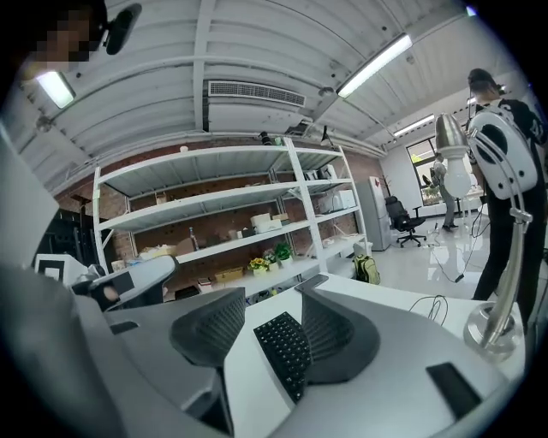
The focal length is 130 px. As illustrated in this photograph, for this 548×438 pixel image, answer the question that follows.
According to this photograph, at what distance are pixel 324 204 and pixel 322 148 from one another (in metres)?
1.633

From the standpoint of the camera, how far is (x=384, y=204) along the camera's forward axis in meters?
2.352

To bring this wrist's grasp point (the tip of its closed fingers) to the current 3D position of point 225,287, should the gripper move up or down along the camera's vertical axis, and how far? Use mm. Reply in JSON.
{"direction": "down", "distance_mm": 573}

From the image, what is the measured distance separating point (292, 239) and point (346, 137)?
2.650m

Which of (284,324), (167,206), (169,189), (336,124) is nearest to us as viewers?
(284,324)

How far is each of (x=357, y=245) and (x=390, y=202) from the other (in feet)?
5.725

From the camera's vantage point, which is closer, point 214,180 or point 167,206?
point 167,206

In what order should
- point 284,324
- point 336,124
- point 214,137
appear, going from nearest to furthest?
point 284,324
point 214,137
point 336,124

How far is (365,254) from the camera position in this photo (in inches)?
70.38

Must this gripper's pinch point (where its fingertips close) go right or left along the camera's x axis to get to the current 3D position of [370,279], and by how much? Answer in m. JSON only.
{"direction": "right", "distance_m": 1.249}

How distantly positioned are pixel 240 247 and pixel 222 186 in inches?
33.67

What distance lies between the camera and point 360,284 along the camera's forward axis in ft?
1.493

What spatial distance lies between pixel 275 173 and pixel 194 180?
114.9 cm

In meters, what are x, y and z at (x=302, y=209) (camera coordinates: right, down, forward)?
(0.522, -0.280, 2.136)

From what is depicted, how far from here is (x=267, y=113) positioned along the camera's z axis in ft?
4.915

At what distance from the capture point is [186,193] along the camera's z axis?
1476 mm

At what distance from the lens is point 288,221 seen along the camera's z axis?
66.75 inches

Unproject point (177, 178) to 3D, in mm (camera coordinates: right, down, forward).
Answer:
(-1063, -542, 1249)

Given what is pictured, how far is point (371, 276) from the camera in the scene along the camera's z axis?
1.359 m

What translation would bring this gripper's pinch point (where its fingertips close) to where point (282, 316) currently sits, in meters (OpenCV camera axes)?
(0.046, 0.251, 0.282)

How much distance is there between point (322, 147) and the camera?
8.485ft

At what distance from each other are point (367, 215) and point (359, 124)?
235.3cm

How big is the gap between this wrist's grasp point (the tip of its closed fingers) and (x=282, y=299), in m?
0.503

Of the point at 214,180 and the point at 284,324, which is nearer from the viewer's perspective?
the point at 284,324

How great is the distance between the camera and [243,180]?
5.841 feet

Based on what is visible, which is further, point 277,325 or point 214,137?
point 214,137

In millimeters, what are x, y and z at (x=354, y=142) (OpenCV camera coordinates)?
(2145, -2174, 2719)
